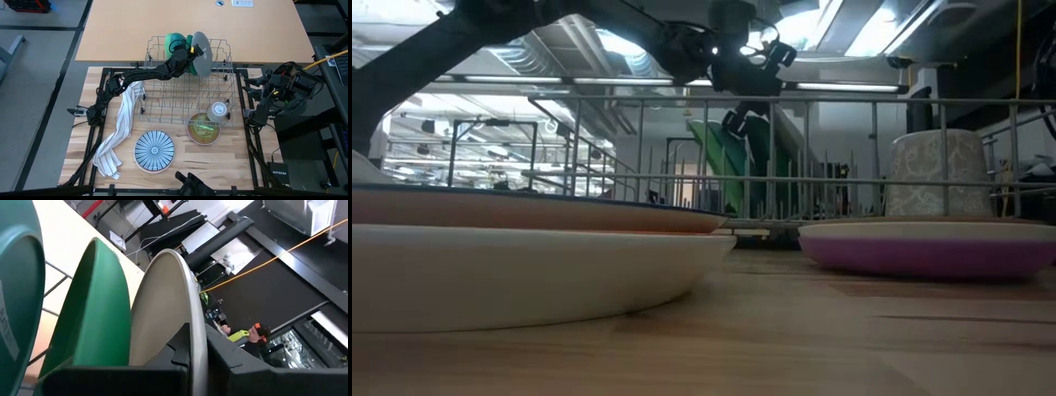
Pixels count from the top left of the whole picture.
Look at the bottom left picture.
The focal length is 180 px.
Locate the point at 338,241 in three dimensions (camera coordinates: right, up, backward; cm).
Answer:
(266.5, 95.2, -284.2)

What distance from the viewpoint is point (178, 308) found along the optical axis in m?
0.149

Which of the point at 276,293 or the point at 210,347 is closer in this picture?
the point at 210,347

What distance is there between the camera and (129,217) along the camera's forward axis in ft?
12.195

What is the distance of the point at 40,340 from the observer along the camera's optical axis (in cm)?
31.4

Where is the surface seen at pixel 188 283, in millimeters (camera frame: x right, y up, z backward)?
(8, 9, -100)

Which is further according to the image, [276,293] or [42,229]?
[276,293]

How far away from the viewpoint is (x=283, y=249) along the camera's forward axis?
3173 mm

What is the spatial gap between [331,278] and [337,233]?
774mm

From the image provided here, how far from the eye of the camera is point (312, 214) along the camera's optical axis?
8.529 feet

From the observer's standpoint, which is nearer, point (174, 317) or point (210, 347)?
point (210, 347)

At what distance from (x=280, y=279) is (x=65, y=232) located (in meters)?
3.287

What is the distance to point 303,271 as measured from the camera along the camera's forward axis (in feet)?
9.512

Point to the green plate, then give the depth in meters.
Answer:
[95, 313], 0.086 meters

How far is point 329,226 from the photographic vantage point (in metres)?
2.764

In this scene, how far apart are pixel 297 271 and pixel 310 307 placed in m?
0.651

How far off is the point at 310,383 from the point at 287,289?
11.275 feet

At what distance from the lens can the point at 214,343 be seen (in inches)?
2.92
